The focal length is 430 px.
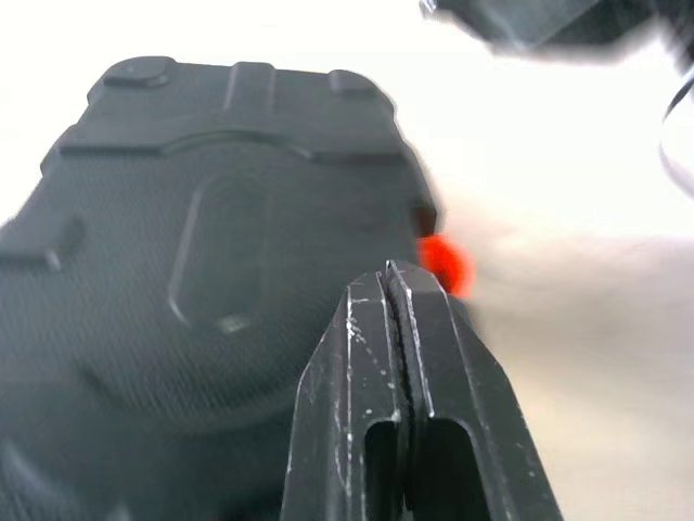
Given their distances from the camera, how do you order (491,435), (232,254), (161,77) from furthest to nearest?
(161,77), (232,254), (491,435)

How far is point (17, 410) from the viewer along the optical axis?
0.078 metres

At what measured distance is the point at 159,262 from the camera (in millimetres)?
101

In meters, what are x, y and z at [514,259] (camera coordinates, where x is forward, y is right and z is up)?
(0.190, 0.074, 0.000)

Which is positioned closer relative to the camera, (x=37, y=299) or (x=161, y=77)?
(x=37, y=299)

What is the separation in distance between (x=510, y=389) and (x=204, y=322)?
62 millimetres

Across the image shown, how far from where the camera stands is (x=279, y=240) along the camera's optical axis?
0.110m

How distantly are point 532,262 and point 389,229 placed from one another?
10.0cm

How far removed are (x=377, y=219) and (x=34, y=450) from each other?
0.093 metres

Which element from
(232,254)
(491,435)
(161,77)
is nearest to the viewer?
(491,435)

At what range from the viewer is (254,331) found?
9.0cm

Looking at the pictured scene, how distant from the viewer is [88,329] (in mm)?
89

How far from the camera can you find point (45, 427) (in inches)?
3.05

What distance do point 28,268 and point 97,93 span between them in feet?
0.312

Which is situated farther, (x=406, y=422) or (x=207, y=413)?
(x=207, y=413)

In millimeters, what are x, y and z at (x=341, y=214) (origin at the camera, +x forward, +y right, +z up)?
(123, -2, 13)

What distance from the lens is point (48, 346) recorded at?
3.38 inches

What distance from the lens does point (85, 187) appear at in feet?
0.394

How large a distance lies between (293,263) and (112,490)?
5.8cm

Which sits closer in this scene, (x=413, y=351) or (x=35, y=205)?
(x=413, y=351)

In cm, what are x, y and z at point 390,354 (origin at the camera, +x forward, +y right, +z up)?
(6.2, 0.6, -1.3)

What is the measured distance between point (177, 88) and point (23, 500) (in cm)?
14.6

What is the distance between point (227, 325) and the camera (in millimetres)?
91
